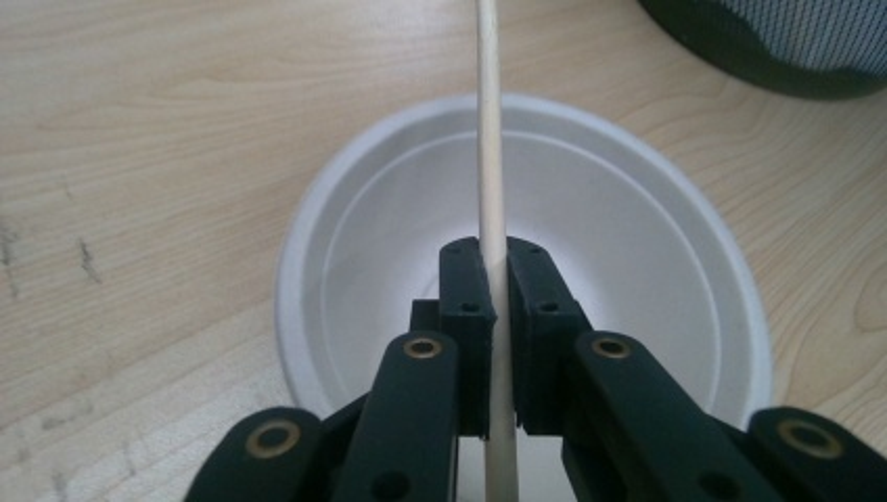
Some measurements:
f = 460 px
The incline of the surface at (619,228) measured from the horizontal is 61 degrees.
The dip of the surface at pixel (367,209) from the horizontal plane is 68 degrees.
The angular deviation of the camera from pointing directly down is 27 degrees.
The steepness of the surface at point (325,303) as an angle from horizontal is 72 degrees.
